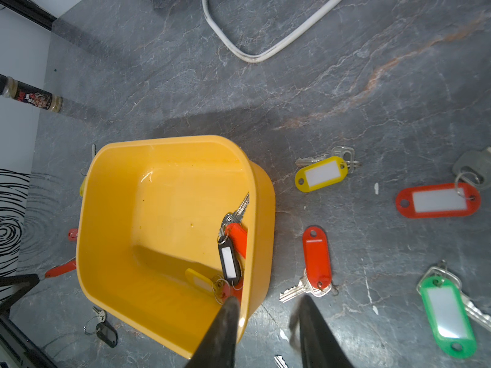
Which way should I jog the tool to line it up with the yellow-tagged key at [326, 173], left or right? right
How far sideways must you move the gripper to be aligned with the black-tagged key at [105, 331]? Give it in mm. left by 248 millimeters
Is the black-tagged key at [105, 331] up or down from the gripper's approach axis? down
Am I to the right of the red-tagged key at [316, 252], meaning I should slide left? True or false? false
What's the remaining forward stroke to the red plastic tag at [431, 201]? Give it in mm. 68 millimeters
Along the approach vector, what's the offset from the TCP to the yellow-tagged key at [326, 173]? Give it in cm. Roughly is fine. 11 centimeters
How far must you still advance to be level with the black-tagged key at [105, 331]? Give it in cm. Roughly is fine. 12 centimeters
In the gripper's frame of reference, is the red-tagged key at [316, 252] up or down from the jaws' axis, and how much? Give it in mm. down by 46 millimeters
